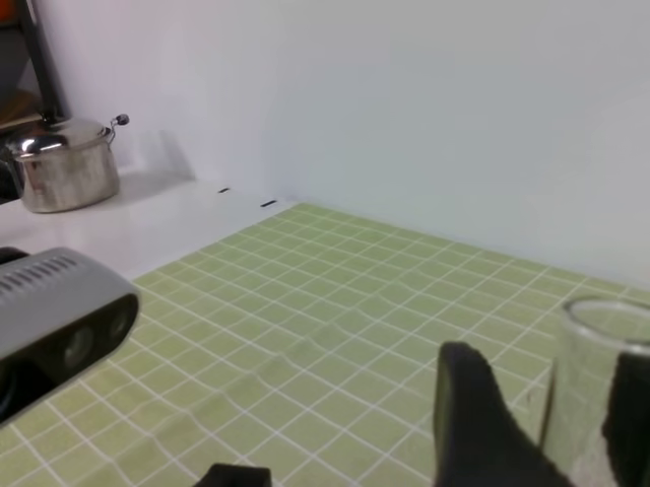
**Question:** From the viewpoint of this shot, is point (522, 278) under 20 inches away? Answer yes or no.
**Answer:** no

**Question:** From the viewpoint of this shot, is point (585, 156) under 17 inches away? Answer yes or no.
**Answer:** no

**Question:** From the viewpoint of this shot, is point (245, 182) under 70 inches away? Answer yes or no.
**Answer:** yes

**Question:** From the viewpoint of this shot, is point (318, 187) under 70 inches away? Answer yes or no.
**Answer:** yes

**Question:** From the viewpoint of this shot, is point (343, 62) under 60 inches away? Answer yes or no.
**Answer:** yes

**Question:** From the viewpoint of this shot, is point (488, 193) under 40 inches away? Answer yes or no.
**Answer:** yes

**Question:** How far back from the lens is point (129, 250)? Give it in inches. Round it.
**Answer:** 40 inches

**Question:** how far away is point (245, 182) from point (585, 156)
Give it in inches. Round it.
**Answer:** 26 inches

